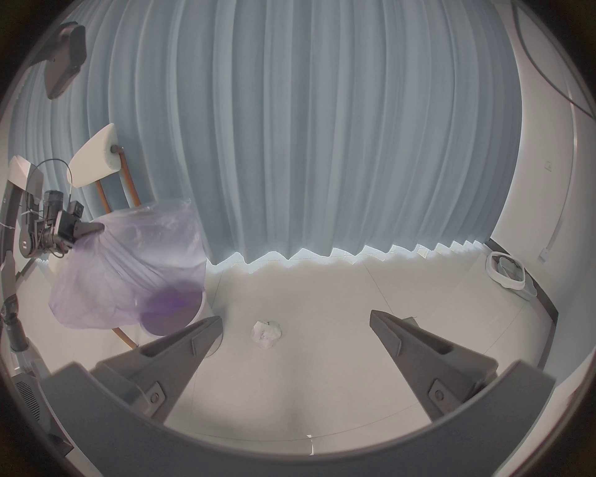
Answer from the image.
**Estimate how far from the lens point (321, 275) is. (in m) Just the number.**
0.794

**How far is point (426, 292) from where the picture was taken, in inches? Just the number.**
25.4

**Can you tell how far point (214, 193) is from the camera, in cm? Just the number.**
65.9

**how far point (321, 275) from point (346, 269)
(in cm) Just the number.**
14.4

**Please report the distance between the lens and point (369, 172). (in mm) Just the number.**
651

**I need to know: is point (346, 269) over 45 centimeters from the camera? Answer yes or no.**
Yes

